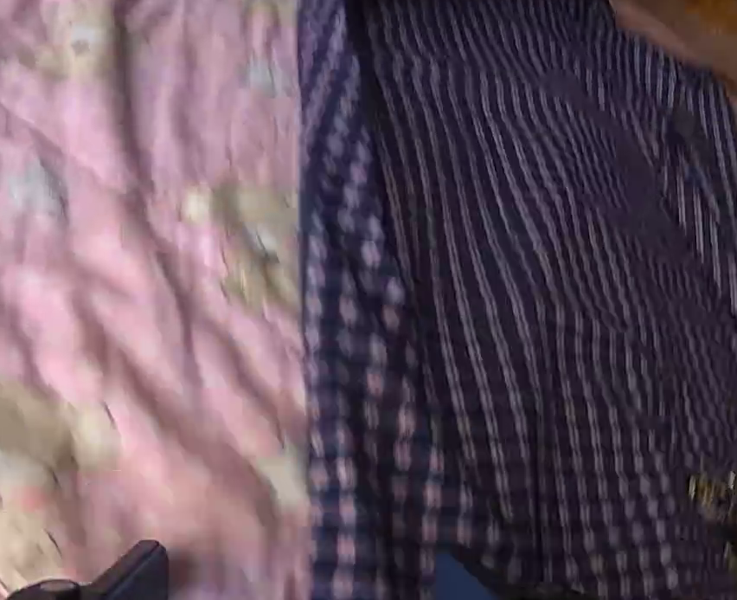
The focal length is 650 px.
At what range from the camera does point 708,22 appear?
2.043ft

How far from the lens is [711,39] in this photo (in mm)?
620

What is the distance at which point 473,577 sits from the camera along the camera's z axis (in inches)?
4.47

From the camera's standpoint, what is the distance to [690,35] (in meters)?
0.607

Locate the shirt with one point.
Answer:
[539, 270]
